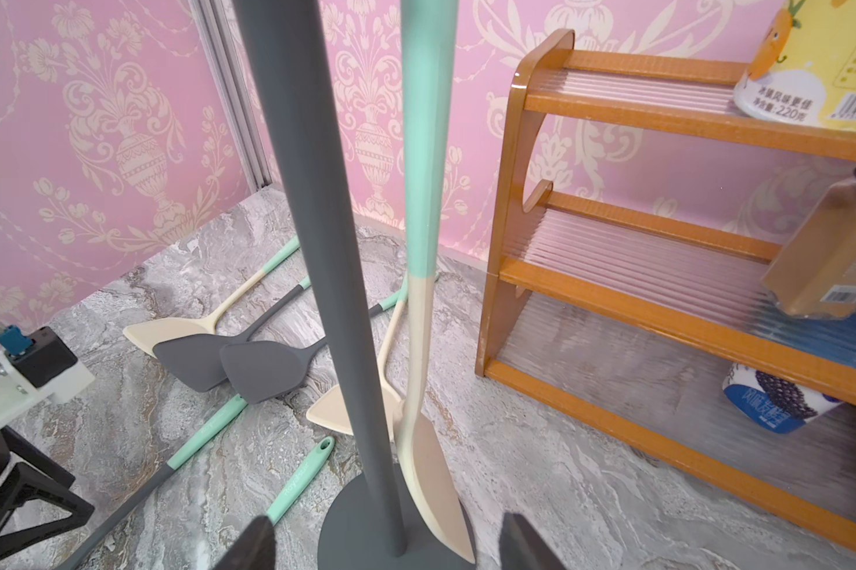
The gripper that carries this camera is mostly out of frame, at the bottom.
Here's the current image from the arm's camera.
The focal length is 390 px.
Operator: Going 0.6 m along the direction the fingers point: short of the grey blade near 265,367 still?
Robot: nope
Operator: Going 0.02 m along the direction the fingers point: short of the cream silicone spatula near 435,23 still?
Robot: yep
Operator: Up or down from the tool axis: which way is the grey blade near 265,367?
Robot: down
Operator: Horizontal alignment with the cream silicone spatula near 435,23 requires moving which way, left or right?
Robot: right
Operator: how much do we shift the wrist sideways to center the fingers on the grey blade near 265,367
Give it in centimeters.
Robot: 14.6 cm to the left
